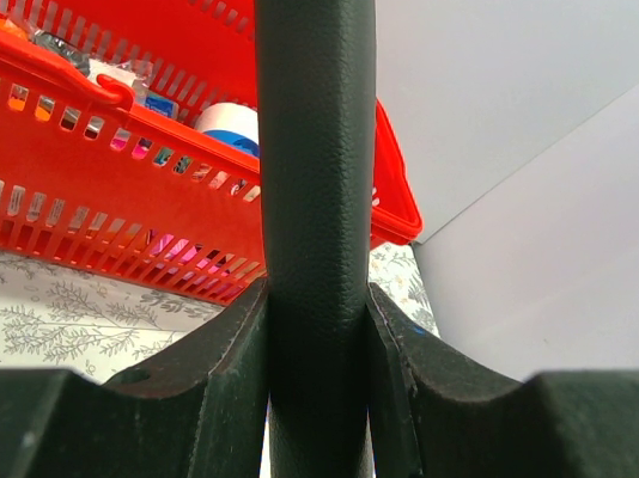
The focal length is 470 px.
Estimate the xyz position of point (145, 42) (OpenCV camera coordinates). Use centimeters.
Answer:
(-20.7, -23.3, 55.2)

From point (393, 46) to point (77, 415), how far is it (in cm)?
67.2

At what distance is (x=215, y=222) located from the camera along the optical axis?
0.414 meters

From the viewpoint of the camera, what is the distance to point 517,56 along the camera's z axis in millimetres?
675

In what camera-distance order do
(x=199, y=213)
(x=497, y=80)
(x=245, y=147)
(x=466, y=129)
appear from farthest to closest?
(x=466, y=129) → (x=497, y=80) → (x=245, y=147) → (x=199, y=213)

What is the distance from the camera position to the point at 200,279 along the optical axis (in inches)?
19.57

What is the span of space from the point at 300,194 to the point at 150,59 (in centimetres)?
53.7

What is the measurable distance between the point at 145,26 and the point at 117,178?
274 millimetres

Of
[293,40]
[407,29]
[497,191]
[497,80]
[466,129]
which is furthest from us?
[497,191]

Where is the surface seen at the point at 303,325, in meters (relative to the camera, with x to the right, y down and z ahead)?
(-0.004, 0.022, 0.120)

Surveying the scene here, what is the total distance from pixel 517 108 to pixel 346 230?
73.0 centimetres

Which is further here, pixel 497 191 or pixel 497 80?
pixel 497 191

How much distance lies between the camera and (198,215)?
0.404m

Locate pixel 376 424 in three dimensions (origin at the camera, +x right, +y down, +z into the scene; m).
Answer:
(0.014, 0.047, 0.118)

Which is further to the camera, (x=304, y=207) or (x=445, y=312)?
(x=445, y=312)

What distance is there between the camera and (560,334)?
2.298 ft

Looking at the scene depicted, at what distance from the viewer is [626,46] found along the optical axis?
678 mm

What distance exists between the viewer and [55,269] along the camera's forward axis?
0.454m

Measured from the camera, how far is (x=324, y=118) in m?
0.111

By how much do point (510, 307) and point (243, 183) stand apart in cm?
57.2

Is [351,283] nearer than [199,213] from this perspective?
Yes

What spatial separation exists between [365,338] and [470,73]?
659mm

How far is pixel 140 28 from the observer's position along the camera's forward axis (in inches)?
21.25
